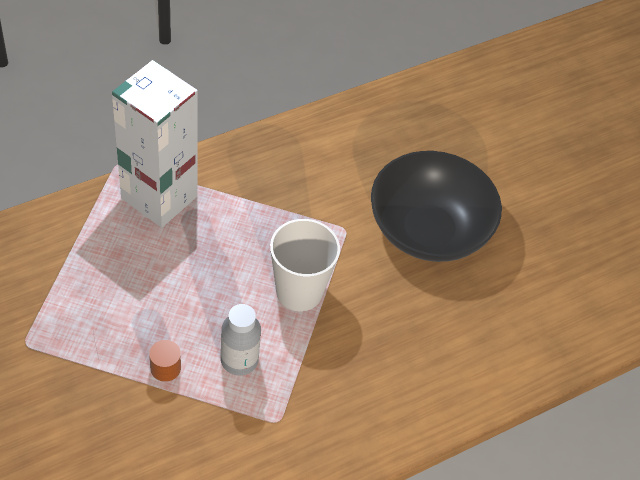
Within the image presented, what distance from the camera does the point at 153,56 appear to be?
9.151 ft

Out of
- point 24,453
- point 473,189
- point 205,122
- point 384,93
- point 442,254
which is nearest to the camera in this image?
point 24,453

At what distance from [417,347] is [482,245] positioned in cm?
14.9

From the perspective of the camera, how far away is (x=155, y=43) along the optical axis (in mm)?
2814

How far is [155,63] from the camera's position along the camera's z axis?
1.375m

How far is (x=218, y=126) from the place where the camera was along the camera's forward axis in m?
2.683

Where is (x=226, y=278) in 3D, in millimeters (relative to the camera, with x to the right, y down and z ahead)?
(-114, 47, 1454)

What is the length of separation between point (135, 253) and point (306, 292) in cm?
22.9

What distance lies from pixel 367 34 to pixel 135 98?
1.618 meters

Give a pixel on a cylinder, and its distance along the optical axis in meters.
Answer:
(165, 360), 1.343 meters

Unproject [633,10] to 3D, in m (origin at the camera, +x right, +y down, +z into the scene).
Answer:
(0.474, -0.347, 1.795)

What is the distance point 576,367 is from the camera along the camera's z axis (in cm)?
142.6

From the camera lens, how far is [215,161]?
1.560 m

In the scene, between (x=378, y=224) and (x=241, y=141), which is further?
(x=241, y=141)

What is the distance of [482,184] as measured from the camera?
152.1cm

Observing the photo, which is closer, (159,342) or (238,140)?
(159,342)

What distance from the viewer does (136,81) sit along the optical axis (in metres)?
1.357

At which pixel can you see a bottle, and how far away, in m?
(240, 340), 1.320 m

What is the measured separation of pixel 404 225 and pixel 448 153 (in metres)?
0.109
